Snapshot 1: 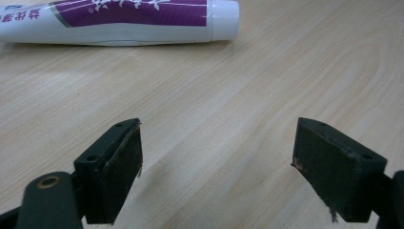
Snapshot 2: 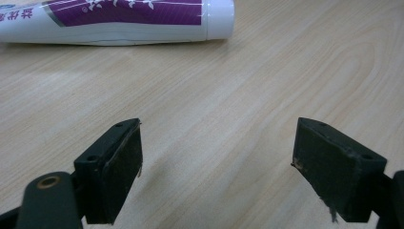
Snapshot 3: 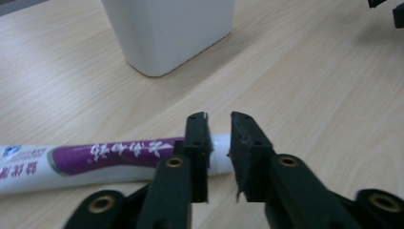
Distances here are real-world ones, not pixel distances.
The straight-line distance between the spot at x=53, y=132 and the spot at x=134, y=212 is 6.7 inches.
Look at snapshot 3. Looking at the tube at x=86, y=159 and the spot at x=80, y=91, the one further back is the spot at x=80, y=91.
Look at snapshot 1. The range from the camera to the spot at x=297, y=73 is 6.2 inches.
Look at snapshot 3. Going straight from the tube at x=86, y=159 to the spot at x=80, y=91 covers 4.5 inches.
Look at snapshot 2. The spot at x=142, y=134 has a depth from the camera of 5.0 inches.
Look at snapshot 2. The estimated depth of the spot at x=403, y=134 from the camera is 5.3 inches.
